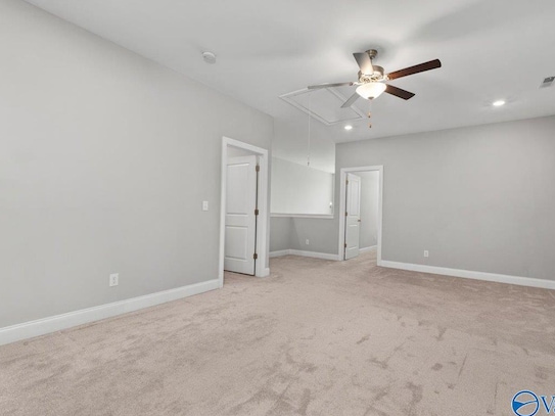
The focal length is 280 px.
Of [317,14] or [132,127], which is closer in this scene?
[317,14]

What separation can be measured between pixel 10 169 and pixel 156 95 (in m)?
1.53

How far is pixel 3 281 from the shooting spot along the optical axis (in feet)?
7.57

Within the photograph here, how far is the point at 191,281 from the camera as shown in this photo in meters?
3.67

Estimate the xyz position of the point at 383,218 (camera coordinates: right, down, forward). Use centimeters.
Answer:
(224, 21, 587)

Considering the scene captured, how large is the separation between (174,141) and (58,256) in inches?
64.5

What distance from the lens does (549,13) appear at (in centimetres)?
219

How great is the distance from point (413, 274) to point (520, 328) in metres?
2.46

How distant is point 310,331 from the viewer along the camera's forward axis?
258 cm

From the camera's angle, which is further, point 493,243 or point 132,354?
point 493,243

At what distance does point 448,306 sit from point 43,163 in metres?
4.41

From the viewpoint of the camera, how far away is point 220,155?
398 cm

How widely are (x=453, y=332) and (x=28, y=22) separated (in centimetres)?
453

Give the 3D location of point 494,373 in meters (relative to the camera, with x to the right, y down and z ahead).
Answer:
(1.50, 1.14, 1.89)

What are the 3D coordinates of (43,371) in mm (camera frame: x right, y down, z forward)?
(-1522, 1068, 1926)

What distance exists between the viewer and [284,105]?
4.35 m

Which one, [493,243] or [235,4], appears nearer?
[235,4]

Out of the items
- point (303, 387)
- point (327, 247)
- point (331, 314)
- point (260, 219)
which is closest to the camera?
point (303, 387)

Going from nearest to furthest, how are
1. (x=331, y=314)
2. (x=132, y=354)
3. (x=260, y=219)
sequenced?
(x=132, y=354) < (x=331, y=314) < (x=260, y=219)

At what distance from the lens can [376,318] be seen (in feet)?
9.57

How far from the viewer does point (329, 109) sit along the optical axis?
452 cm

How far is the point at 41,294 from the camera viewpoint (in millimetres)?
2488

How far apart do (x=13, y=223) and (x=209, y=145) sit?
2122 mm
